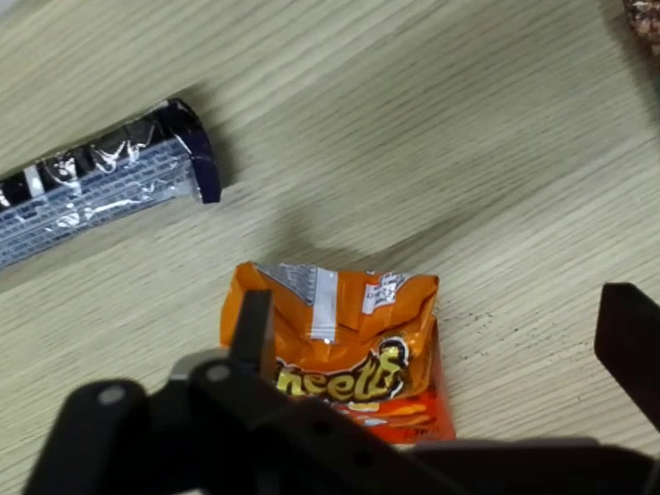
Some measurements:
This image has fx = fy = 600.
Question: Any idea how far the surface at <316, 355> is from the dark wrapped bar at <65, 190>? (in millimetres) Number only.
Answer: 128

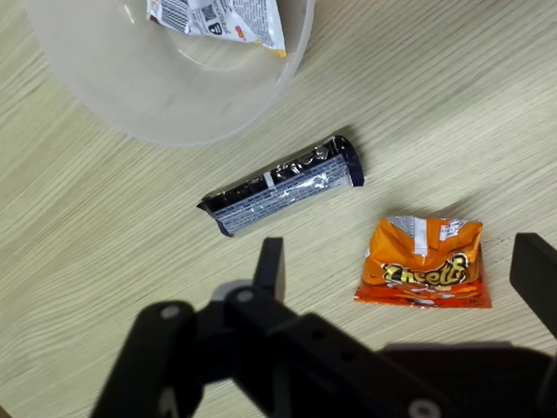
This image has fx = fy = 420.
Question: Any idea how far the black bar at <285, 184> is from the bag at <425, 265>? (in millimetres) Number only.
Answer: 133

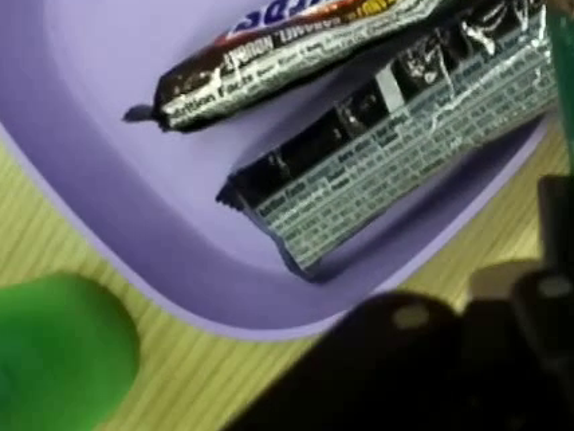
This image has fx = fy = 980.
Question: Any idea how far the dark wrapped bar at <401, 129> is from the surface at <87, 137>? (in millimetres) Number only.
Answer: 127

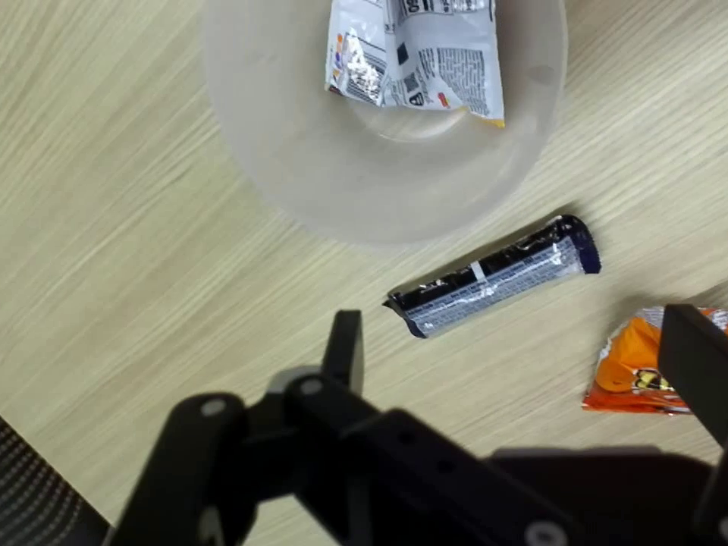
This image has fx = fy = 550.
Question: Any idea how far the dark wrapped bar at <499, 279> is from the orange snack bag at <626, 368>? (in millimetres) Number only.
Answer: 102

